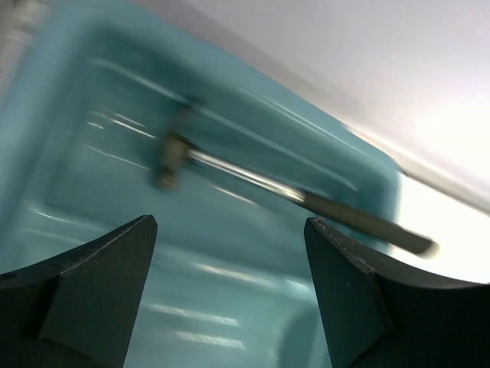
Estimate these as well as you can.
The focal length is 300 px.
tool tip to the hammer:
10cm
fingertip-to-handle distance:
14cm
gripper advance to level with the thin metal rod at pixel (269, 184):
7cm
